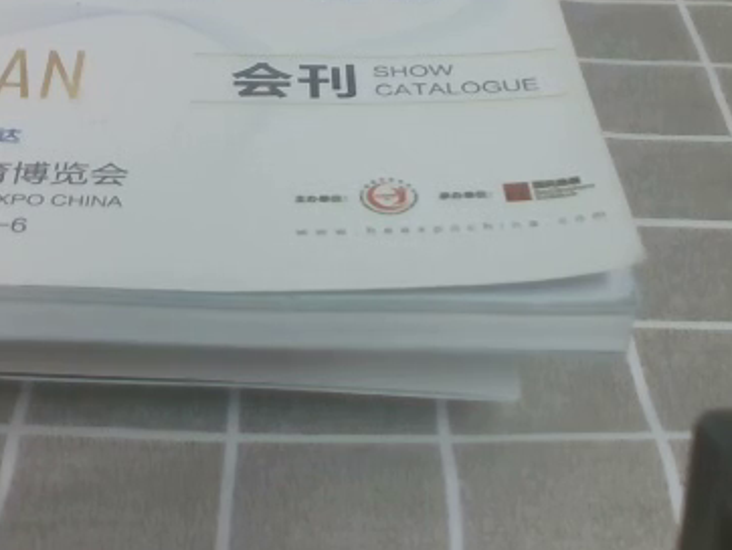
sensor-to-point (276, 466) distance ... 0.24 metres.
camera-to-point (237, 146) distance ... 0.24 metres.
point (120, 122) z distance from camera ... 0.24 metres.
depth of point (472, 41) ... 0.27 metres.
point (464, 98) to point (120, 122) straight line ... 0.07 metres.
